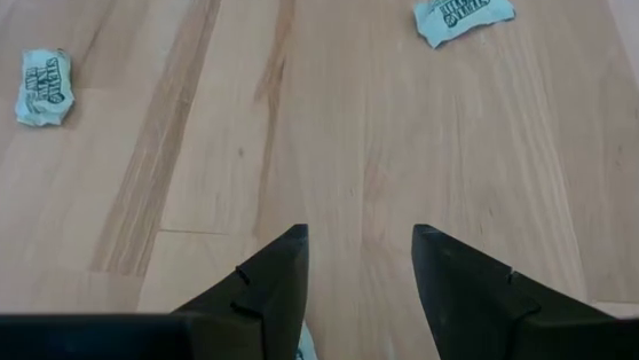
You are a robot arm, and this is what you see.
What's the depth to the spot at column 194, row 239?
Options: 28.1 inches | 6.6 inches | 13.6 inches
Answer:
6.6 inches
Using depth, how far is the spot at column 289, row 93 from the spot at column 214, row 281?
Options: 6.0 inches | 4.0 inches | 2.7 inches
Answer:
4.0 inches
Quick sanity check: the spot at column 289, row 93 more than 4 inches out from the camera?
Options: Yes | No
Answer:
Yes
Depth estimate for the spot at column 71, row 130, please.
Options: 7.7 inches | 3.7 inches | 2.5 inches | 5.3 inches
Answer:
7.7 inches
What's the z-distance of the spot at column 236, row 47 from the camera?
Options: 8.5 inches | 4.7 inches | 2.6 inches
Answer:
8.5 inches
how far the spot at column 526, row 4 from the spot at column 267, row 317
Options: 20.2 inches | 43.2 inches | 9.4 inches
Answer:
9.4 inches
